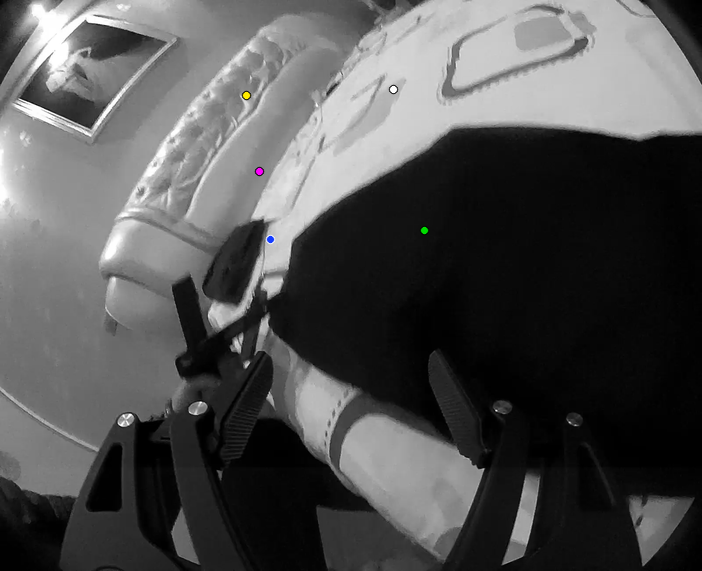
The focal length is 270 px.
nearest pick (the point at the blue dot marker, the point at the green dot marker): The point at the green dot marker
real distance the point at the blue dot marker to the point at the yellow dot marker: 89 centimeters
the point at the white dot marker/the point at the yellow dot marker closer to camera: The point at the white dot marker
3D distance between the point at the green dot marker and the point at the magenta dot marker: 101 centimeters
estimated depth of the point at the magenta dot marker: 101 centimeters
